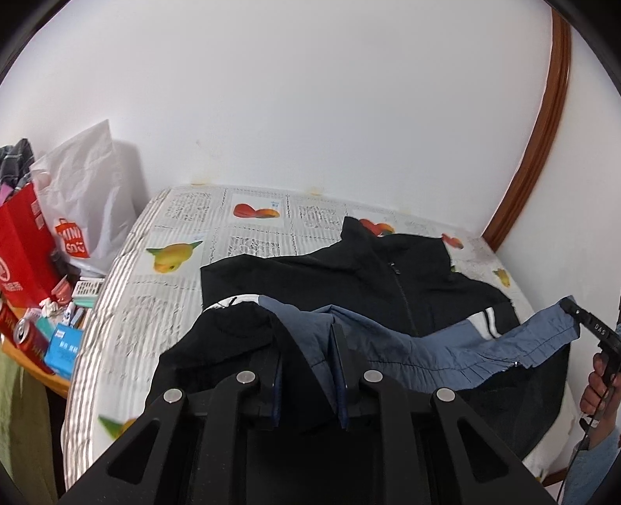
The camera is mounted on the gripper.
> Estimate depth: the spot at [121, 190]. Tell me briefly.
About 34.4 centimeters from the camera.
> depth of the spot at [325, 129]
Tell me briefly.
About 40.2 centimeters.
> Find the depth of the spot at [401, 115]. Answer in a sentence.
I'd say 39.2 centimeters.
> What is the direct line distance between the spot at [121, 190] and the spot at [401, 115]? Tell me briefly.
~56.0 centimeters
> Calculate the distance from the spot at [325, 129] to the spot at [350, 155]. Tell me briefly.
7.5 centimeters
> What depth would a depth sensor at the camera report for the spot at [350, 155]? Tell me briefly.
44.2 centimeters, roughly.
